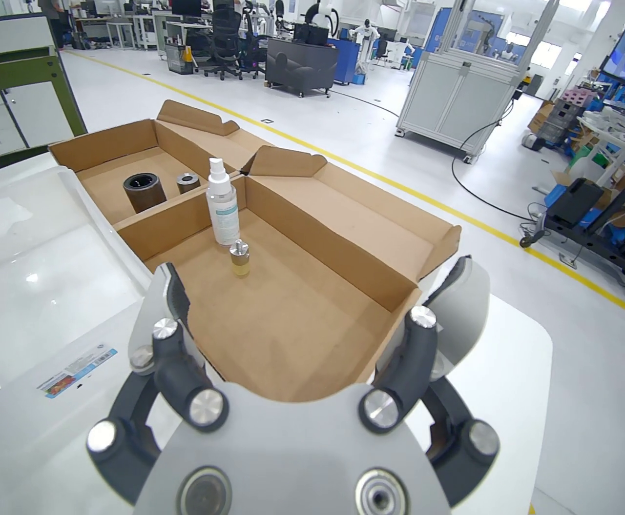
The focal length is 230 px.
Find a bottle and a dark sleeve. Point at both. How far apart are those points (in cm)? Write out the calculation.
Bottle: pixel (222, 205), depth ≈ 31.6 cm
Dark sleeve: pixel (144, 192), depth ≈ 34.5 cm
Offset across the image ≈ 13.2 cm
Depth offset = 34.5 - 31.6 = 2.9 cm
Straight-line distance = sqrt(offset across the image^2 + depth offset^2) = sqrt(13.2^2 + 2.9^2) = 13.5 cm
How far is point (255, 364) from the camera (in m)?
0.259
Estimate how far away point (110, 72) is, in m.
3.221
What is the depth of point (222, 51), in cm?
341.8
